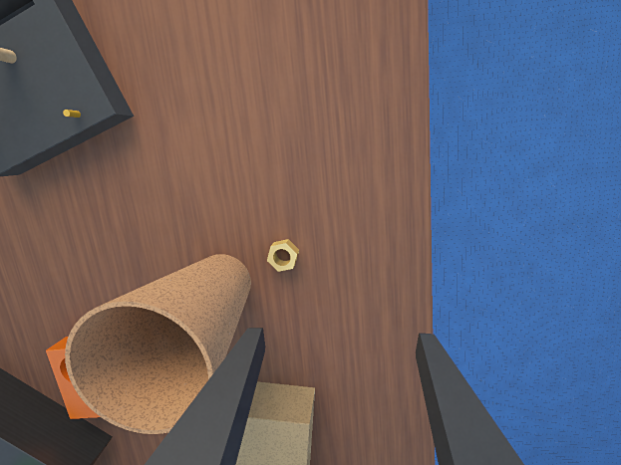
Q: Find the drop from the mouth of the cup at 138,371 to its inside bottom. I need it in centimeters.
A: 9.8 centimetres
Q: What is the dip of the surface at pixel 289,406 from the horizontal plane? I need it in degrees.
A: 90 degrees
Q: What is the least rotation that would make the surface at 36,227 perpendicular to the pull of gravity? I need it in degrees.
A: 0 degrees
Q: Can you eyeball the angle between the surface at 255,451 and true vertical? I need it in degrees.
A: 90 degrees
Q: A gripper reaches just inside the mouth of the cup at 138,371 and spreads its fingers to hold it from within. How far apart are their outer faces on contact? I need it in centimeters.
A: 6.5 centimetres
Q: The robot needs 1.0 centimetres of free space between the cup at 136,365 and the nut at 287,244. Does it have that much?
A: yes
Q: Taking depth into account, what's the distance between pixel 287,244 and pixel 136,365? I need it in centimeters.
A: 11.1 centimetres
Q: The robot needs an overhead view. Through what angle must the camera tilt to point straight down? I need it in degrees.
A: 17 degrees
